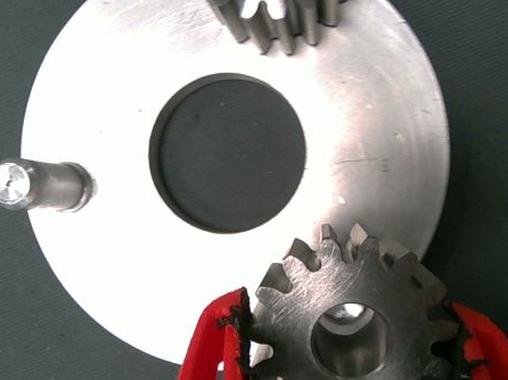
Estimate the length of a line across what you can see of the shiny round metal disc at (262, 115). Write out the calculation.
True size ≈ 13.2 cm
Edge pixels: (31, 221), (419, 44)
Size in pixels = √((419 − 31)² + (221 − 44)²) = 426 px
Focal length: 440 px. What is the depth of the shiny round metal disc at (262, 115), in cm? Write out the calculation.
Depth = focal length × true size ÷ size in pixels = 440 × 13.2 ÷ 426 = 13.6 cm
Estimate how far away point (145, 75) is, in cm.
13.7
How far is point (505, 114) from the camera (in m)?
0.136
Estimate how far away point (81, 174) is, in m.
0.136
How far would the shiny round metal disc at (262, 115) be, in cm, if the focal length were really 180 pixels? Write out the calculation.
Depth = focal length × true size ÷ size in pixels = 180 × 13.2 ÷ 426 = 5.6 cm
